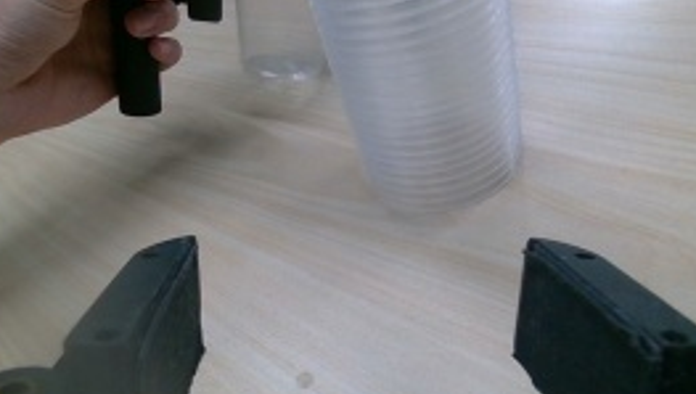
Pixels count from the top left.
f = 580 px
As far as I can tell, point (316,72) is 14.0 inches from the camera.
Seen from the camera, point (514,257) lies at a depth of 8.4 inches.
Along the viewing axis, point (218,308) lies beyond point (358,355) by 1.4 inches.
Measured from the camera, point (382,59) is 8.1 inches away.
The distance between the lens and point (281,33) is 12.8 inches.
